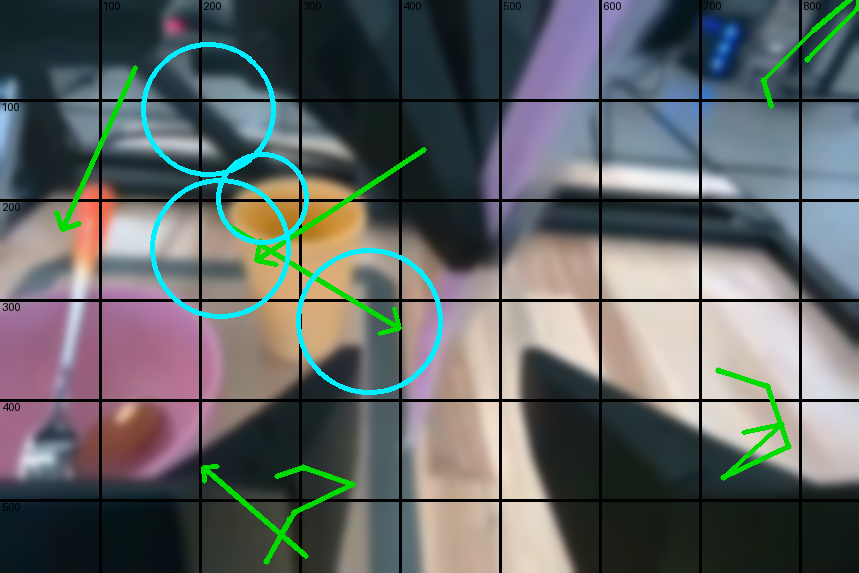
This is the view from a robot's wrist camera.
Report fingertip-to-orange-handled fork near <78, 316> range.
26.0 cm

